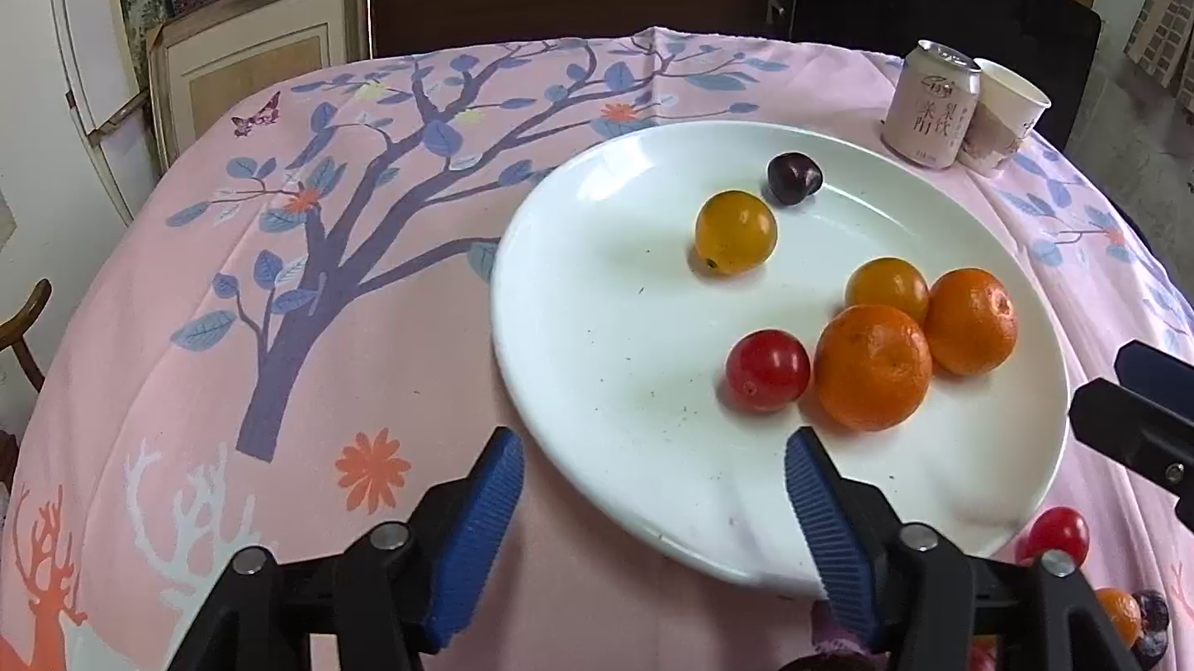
Input: Which side of the dark plum would you tap to send it toward the middle of the picture, right or left?
A: right B: left
Output: A: right
Input: In the image, which direction should the red cherry tomato at pixel (766, 370) be nudged to increase its distance from the paper cup, left or right?
A: left B: right
Output: A: left
Input: Compared with panning right, does panning the camera left carry more or less chance of the dark plum blocking the middle of the view?
A: less B: more
Output: A: less
Input: Suppose someone mistakenly exchanged the positions of the red cherry tomato at pixel (766, 370) and the paper cup. Would the red cherry tomato at pixel (766, 370) end up on the right or left of the paper cup from this camera's view?
A: left B: right
Output: B: right
Input: Pushing a blind up over this picture from the bottom, which disappears first: the red cherry tomato at pixel (766, 370) or the dark plum?
A: the dark plum B: the red cherry tomato
Output: B: the red cherry tomato
